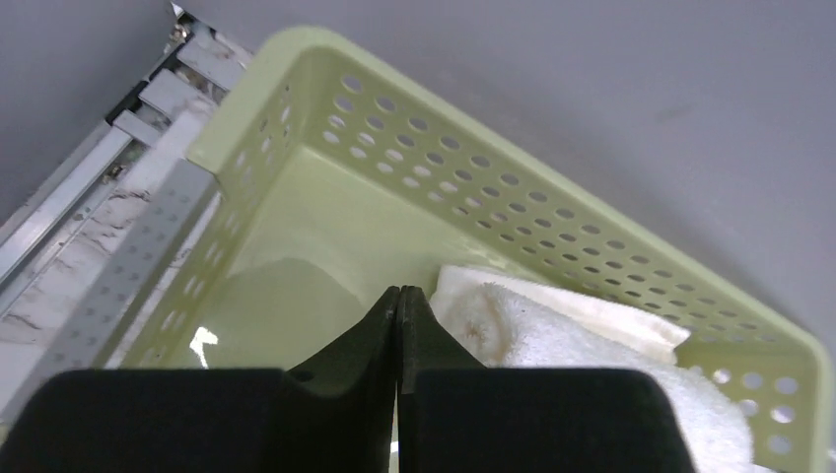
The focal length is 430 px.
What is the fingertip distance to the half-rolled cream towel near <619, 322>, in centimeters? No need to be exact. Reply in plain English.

Right now, the half-rolled cream towel near <619, 322> is 15 cm from the gripper tips.

